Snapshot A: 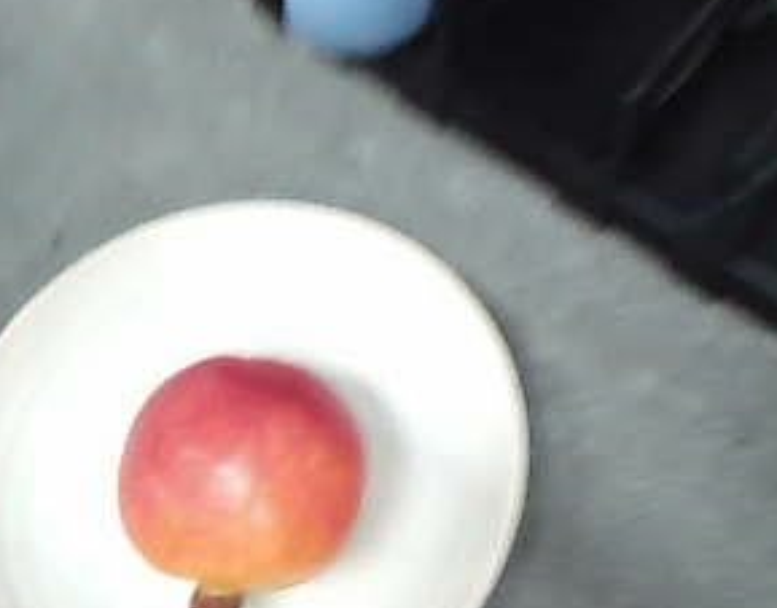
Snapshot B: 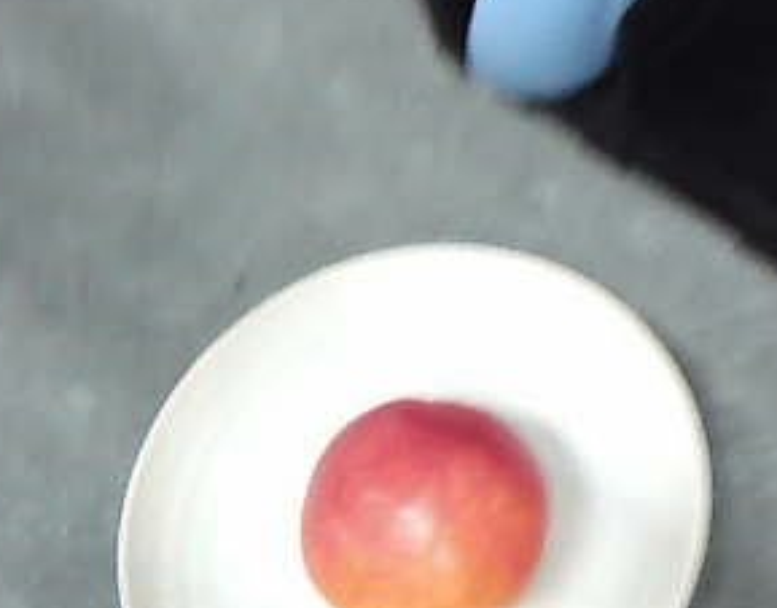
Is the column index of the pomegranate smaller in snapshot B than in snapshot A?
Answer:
no
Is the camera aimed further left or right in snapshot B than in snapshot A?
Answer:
left
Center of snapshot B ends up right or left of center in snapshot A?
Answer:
left
